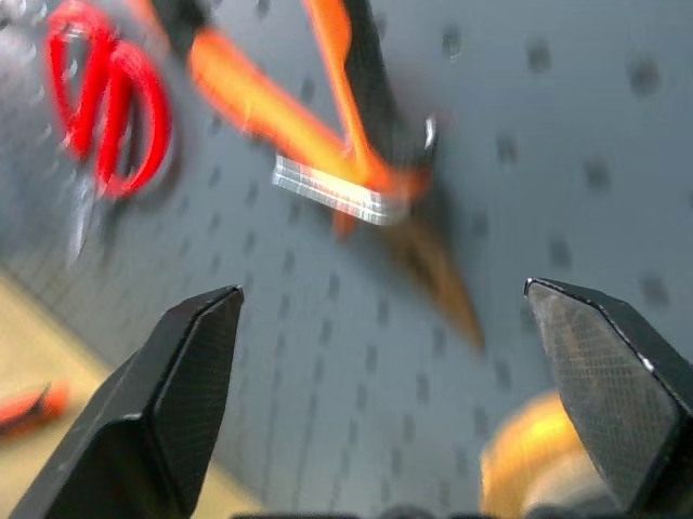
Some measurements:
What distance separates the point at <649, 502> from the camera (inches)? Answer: 2.6 inches
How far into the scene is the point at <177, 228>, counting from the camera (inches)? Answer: 9.1 inches
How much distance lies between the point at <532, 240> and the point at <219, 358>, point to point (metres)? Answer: 0.099 metres
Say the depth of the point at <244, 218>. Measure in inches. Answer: 7.9 inches
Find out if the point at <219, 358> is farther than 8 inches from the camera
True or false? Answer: false
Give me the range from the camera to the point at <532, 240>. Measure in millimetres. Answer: 132 millimetres
